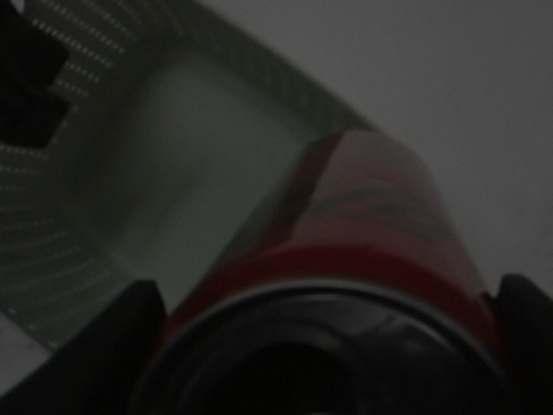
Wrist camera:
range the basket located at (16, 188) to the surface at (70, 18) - 0.096m
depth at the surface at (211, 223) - 0.402m
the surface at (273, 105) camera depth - 0.402m
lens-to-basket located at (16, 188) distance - 0.379m
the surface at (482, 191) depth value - 0.387m
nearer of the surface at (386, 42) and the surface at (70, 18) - The surface at (70, 18)
